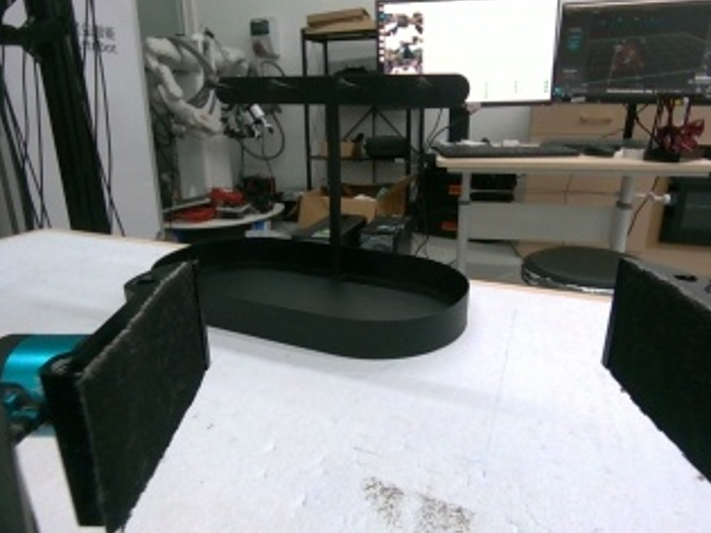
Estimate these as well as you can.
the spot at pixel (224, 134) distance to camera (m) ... 3.0
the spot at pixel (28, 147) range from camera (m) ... 1.7
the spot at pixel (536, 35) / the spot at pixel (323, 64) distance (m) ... 1.9
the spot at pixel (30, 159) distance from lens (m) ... 1.8
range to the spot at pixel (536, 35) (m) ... 1.6
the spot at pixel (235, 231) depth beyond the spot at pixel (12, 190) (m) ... 0.9
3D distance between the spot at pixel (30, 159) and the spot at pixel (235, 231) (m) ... 1.3
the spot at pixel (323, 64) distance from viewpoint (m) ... 3.3
